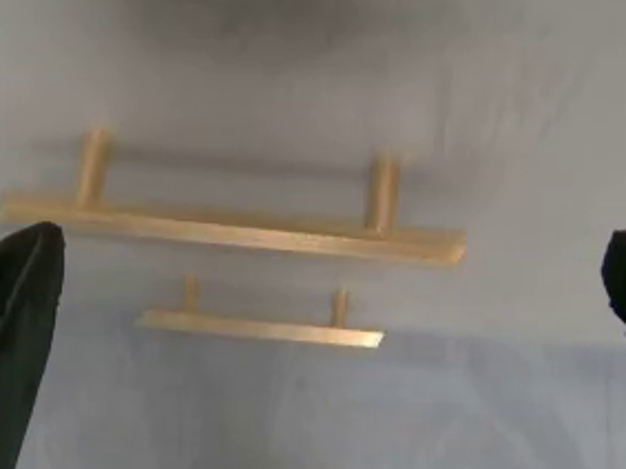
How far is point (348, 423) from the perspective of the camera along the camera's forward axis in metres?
0.635

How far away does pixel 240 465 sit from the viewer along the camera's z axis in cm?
62.6

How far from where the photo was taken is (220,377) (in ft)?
2.085

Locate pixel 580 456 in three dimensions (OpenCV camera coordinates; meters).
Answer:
(0.236, 0.197, 0.637)

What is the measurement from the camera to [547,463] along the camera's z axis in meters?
0.636

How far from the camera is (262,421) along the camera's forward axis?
24.89 inches

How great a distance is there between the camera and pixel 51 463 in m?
0.611

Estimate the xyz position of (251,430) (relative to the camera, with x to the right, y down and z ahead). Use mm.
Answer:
(-55, 174, 631)

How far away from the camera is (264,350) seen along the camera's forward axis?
0.638 metres

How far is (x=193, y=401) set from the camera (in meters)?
0.631

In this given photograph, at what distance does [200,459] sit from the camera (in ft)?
2.051
